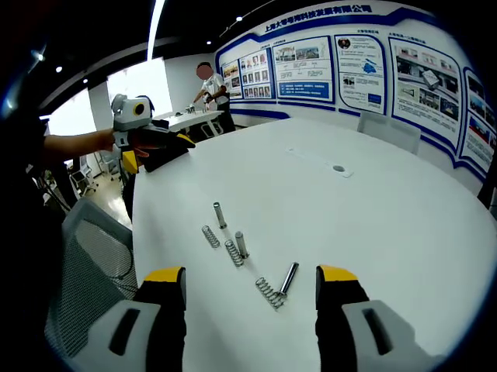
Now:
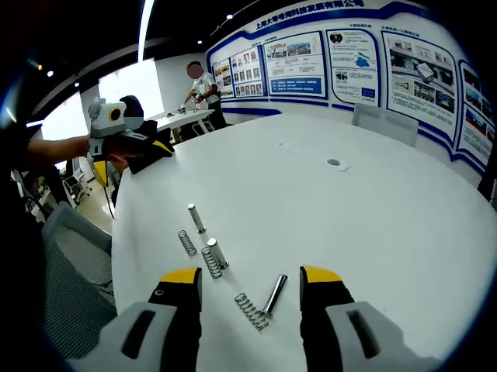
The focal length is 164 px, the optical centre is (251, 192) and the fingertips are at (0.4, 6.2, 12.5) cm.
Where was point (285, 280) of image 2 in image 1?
[297, 267]
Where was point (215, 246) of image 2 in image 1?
[241, 238]
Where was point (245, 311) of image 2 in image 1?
[264, 292]
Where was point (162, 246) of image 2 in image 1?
[186, 239]
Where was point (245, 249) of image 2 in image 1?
[262, 242]
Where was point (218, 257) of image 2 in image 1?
[241, 248]
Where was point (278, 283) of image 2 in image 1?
[291, 269]
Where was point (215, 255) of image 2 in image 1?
[239, 246]
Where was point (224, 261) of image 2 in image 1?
[245, 252]
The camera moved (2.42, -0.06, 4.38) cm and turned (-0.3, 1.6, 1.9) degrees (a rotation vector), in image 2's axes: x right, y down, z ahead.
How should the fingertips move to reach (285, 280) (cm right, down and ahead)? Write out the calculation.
Match in image 1: (297, 267)
Lens distortion: too large to triangulate
Depth by eye ~ 18.3 cm
Right of the camera ~ 4.3 cm
Down from the camera ~ 11.3 cm
Offset = (right, down, depth) - fingertips = (4.3, 11.3, 18.3) - (0.4, 6.2, 12.5) = (3.9, 5.1, 5.8) cm
If I closed now, would that point be between the fingertips? no
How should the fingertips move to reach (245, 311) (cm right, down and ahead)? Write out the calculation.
Match in image 1: (264, 292)
Lens distortion: too large to triangulate
Depth by eye ~ 15.8 cm
Right of the camera ~ -0.7 cm
Down from the camera ~ 14.2 cm
Offset = (right, down, depth) - fingertips = (-0.7, 14.2, 15.8) - (0.4, 6.2, 12.5) = (-1.1, 8.0, 3.3) cm
If I closed now, would that point be between the fingertips? no
